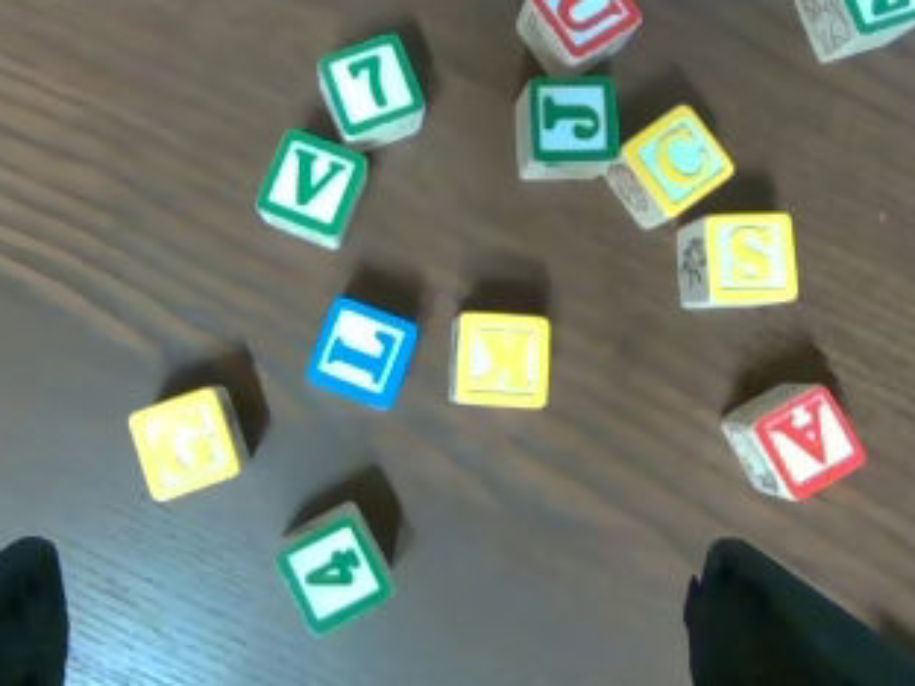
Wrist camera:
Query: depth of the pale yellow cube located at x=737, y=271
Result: Approximately 32.1 cm.
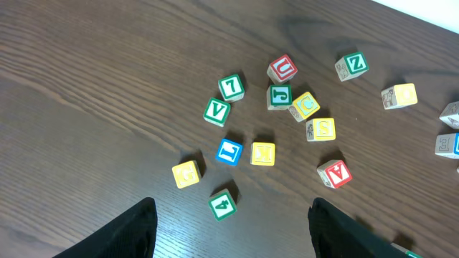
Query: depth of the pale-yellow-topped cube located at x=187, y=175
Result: Approximately 31.2 cm.
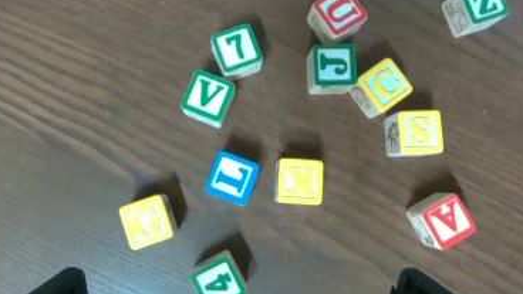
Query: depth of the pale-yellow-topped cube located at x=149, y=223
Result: Approximately 31.1 cm.
